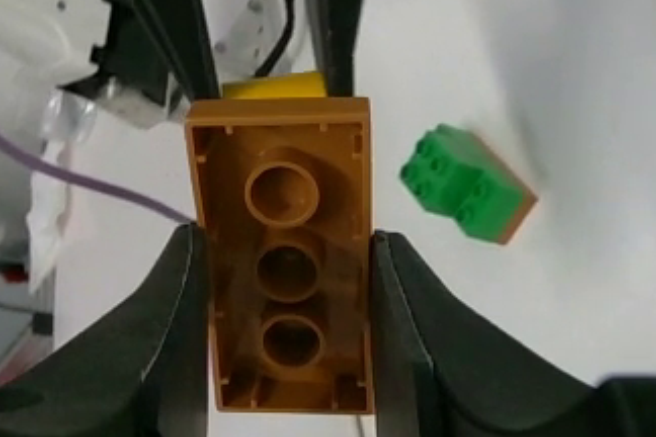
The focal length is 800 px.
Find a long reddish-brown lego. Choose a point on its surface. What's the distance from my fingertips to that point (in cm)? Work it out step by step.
Where the fingertips would meet: at (295, 247), depth ~ 14.9 cm
Long reddish-brown lego: at (280, 257), depth ~ 14.4 cm
Ahead = object depth - fingertip depth = 14.4 - 14.9 = -0.5 cm
Right of the fingertips ~ -0.3 cm
Down from the fingertips ~ 0.1 cm
Distance = sqrt(ahead**2 + right**2 + down**2) = sqrt((-0.5)**2 + (-0.3)**2 + 0.1**2) = 0.6 cm
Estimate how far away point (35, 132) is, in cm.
101.3
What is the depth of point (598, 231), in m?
0.368
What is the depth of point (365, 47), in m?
0.563
